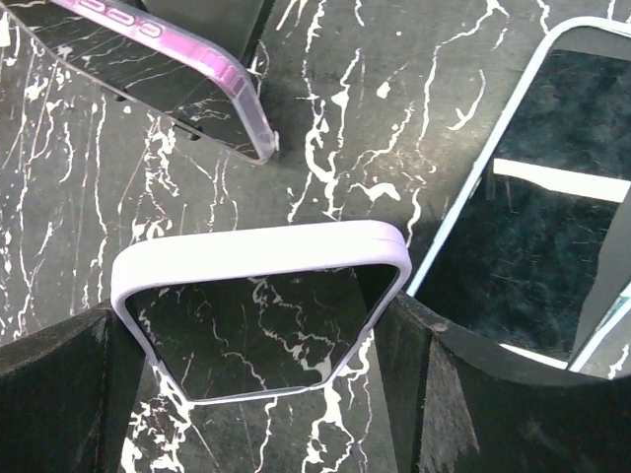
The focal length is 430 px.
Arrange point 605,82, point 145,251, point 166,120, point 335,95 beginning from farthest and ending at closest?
point 166,120
point 335,95
point 605,82
point 145,251

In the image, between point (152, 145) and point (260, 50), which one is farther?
point (152, 145)

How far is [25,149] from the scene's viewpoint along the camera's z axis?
0.940 feet

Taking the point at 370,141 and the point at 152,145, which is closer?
the point at 370,141

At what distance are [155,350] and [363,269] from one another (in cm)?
6.9

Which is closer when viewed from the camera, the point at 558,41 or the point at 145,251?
the point at 145,251

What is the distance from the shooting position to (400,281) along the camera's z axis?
118 mm

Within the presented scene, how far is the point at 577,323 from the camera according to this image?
0.624 feet

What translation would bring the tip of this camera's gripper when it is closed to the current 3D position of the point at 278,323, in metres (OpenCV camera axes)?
(0.007, 0.008, -0.016)

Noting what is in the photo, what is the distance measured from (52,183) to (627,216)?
325 millimetres

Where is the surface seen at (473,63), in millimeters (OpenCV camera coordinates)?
(70, -77, 194)

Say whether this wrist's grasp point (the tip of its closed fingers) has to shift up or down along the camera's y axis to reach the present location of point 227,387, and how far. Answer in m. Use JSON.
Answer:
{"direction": "down", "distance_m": 0.039}

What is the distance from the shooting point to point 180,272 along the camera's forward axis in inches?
3.95

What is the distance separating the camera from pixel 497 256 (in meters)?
0.194

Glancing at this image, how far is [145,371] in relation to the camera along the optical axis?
0.899 feet

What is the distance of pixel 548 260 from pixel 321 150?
115mm

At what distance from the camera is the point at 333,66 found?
21.3 centimetres

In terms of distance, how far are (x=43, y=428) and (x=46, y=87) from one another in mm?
274

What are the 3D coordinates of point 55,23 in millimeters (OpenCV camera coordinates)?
(-110, -90, 173)

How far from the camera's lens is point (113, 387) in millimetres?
105

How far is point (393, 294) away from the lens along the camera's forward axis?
4.88 inches

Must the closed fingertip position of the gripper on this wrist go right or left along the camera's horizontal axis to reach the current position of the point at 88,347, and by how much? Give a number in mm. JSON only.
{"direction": "left", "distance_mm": 33}

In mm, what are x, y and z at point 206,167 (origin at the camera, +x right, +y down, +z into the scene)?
(-63, -40, 242)

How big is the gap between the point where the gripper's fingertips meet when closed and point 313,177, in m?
0.091

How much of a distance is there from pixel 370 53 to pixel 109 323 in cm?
16.9

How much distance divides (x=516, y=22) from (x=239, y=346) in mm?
175

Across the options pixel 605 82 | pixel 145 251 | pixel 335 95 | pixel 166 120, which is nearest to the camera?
pixel 145 251
